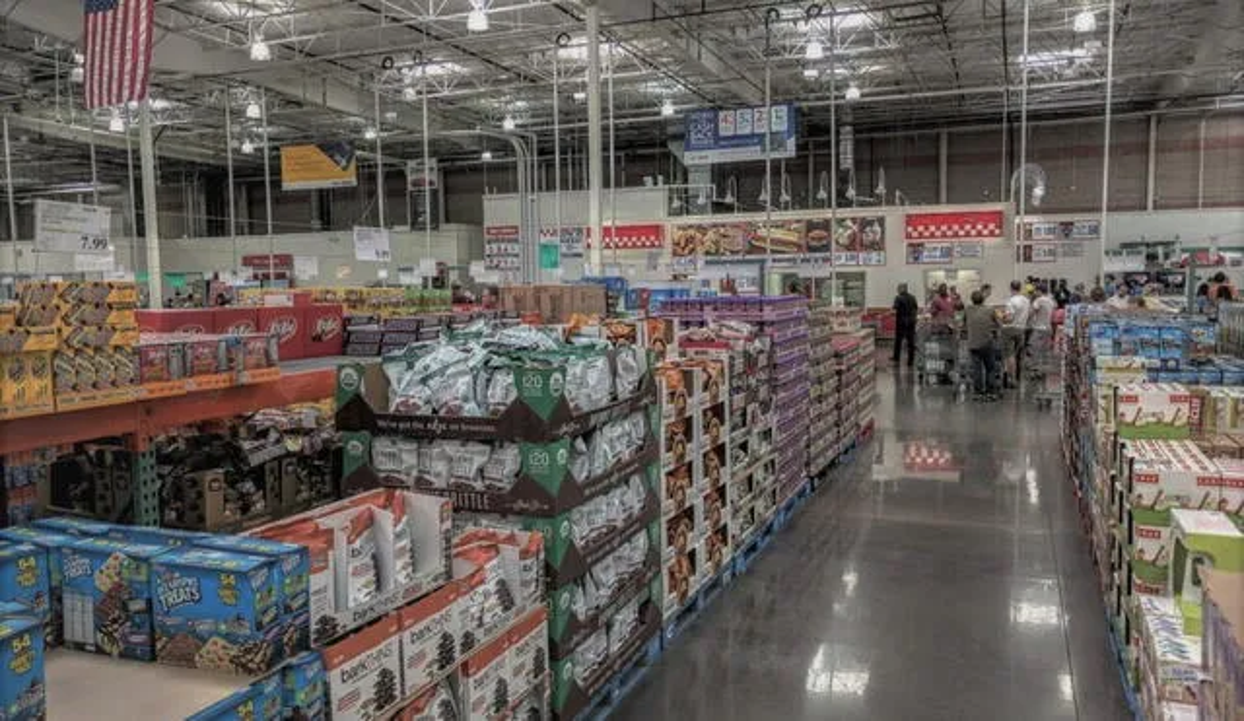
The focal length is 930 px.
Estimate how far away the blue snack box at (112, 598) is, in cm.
236.7
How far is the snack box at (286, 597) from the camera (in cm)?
235.5
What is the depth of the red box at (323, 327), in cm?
587.1
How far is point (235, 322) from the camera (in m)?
5.746
